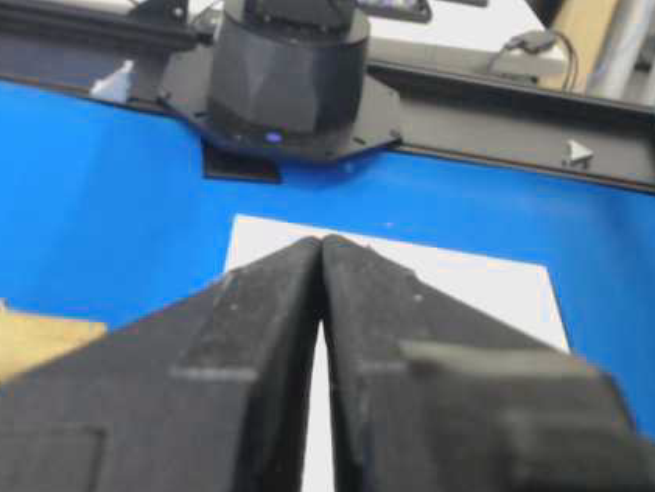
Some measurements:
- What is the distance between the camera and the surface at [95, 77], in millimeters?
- 863 mm.
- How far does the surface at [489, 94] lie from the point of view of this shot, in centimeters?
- 95.2 cm.
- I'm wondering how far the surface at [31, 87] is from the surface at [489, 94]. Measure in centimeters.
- 41.5 cm.
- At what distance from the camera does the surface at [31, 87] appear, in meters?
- 0.818 m.
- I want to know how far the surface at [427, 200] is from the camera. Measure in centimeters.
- 77.4 cm.
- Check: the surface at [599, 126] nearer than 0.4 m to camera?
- No.
